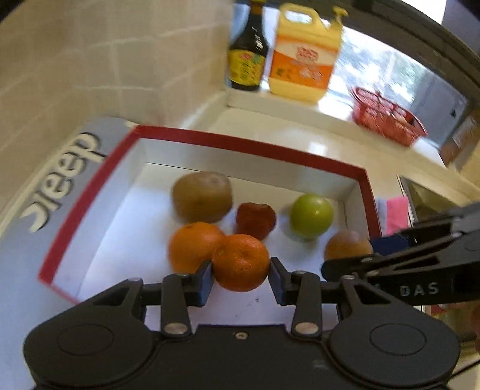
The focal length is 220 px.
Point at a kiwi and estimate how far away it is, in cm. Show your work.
Pixel: (202, 196)
Edges: (171, 197), (232, 197)
Size in the image = 232 - 171 = 61 px
Real size: about 6.5 cm
Depth = focal length * real size / size in the image = 220 * 6.5 / 61 = 23.4 cm
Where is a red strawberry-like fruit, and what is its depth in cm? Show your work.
Pixel: (254, 217)
Edges: (236, 214), (275, 226)
Size in the image = sqrt((275 - 236)^2 + (226 - 214)^2) = 41 px
Real size: about 4.2 cm
Depth = focal length * real size / size in the image = 220 * 4.2 / 41 = 22.5 cm
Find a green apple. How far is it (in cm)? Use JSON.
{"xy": [311, 216], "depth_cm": 22.7}
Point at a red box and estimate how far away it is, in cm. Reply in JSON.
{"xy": [240, 144], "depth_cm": 25.4}
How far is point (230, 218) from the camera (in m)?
0.261
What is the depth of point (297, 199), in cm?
23.8
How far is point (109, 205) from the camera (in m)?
0.232
